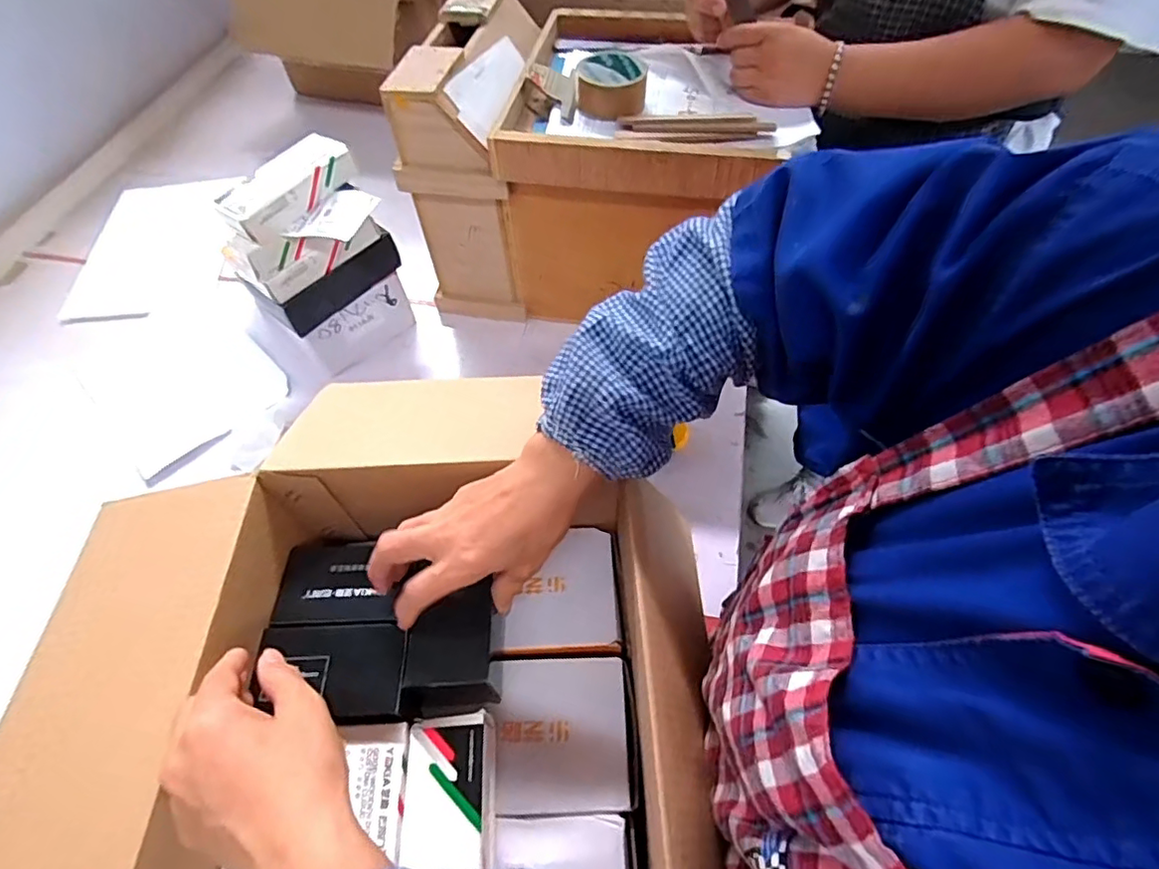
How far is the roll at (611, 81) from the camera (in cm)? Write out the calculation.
Edge pixels: (576, 85), (646, 85)
Real size: about 8.0 cm
Size in the image = 646 - 576 = 70 px
Focal length: about 570 px
Distance = focal length * real size / size in the image = 570 * 8.0 / 70 = 65.1 cm
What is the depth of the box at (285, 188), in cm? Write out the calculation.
Edge pixels: (232, 229), (345, 144)
Real size: about 16.1 cm
Size in the image = sqrt((345 - 232)^2 + (229 - 144)^2) = 141 px
Distance = focal length * real size / size in the image = 570 * 16.1 / 141 = 65.1 cm
